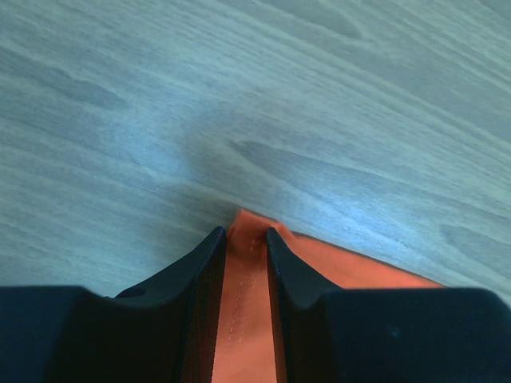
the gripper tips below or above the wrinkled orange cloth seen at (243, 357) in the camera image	above
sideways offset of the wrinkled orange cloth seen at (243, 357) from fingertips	0.001 m to the left
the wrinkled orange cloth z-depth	0.163 m
